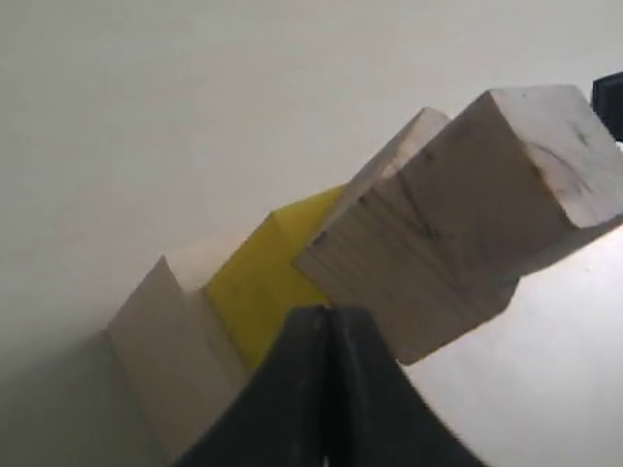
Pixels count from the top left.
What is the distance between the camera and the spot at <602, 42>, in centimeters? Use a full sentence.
The depth of the spot at <602, 42> is 74.5 cm.
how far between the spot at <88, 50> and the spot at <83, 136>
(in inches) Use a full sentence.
The estimated distance from the spot at <83, 136> to the spot at <88, 50> is 2.4 in.
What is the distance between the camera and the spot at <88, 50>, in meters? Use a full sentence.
From the viewpoint of this photo, the spot at <88, 50> is 0.400 m away.
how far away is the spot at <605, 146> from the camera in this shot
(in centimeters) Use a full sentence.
The range from the camera to the spot at <605, 146> is 18.0 cm.
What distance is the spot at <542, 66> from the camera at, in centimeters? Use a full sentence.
The distance between the lens and the spot at <542, 66> is 65.4 cm.
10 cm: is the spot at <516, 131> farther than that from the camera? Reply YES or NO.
YES.
